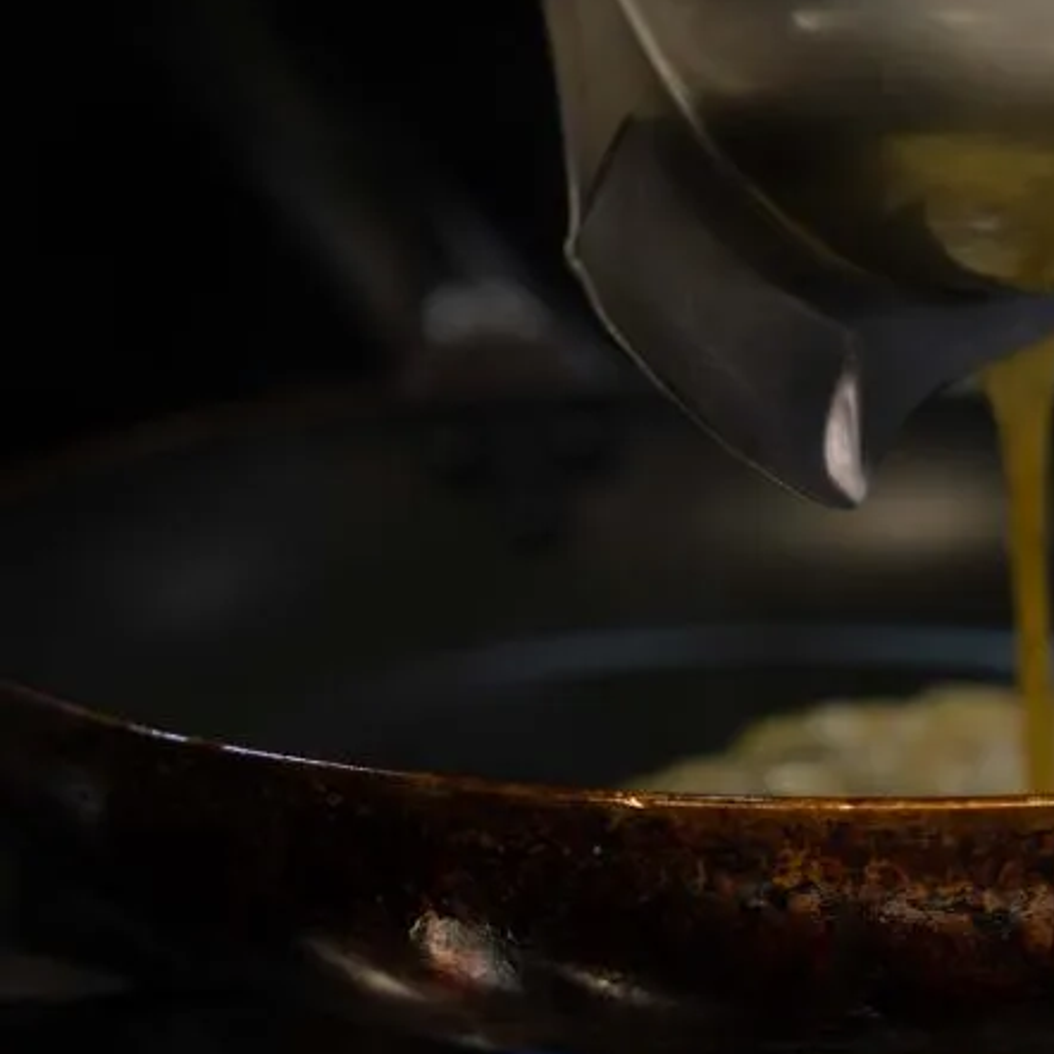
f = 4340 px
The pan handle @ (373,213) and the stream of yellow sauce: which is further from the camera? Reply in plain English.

I'd go with the pan handle.

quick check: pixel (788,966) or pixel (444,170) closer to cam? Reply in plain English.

The nearer one is pixel (788,966).

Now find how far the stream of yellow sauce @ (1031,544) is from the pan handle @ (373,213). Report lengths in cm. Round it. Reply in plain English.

It comes to 18 centimetres.

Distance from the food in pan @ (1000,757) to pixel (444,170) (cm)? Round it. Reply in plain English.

About 17 centimetres apart.

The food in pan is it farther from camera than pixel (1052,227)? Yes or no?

yes

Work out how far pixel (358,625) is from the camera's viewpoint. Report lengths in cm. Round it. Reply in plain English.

That's 73 centimetres.

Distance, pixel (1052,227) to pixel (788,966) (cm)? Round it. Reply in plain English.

It's about 10 centimetres.

